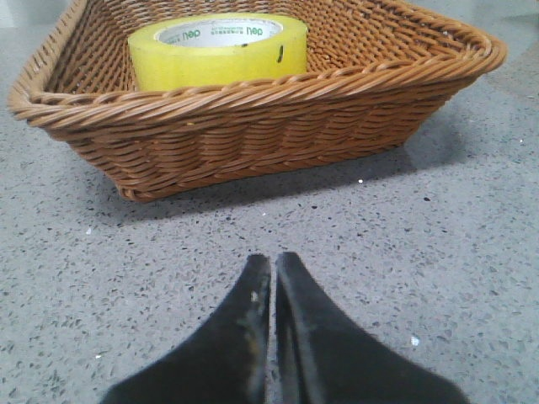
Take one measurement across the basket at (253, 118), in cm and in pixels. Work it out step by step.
True size ≈ 20.8 cm
Edge pixels: (8, 101), (445, 101)
Apparent size = 445 - 8 = 437 px
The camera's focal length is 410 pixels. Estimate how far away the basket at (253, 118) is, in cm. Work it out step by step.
Depth = focal length · true size / apparent size = 410 · 20.8 / 437 = 19.5 cm
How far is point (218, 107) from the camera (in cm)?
17.3
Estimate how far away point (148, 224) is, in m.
0.208
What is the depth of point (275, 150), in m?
0.223
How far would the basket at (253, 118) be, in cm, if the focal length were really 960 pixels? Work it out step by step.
Depth = focal length · true size / apparent size = 960 · 20.8 / 437 = 45.7 cm
